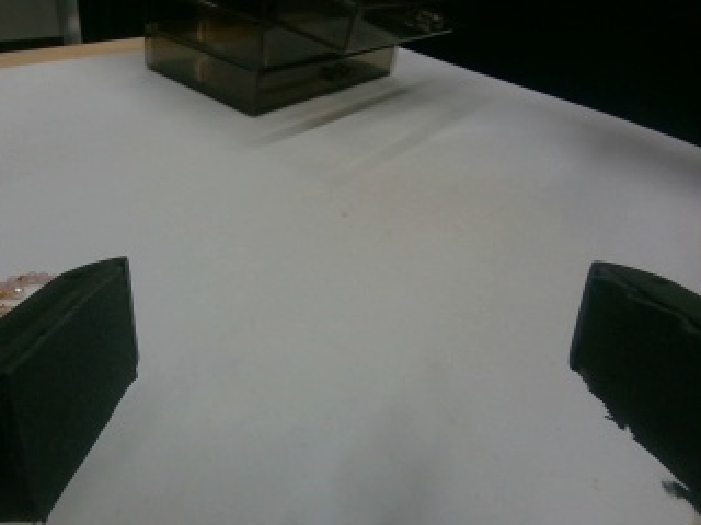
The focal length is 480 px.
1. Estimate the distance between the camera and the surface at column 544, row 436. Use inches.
7.5 inches
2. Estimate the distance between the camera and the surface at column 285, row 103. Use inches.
15.9 inches
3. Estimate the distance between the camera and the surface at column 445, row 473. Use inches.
6.6 inches
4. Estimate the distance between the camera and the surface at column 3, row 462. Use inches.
2.2 inches
